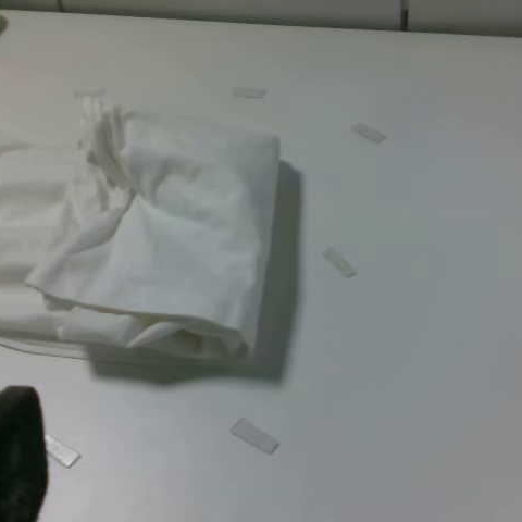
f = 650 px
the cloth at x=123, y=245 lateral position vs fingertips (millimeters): 104 left
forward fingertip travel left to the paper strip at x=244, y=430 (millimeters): 226
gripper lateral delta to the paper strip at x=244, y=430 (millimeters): 19 left
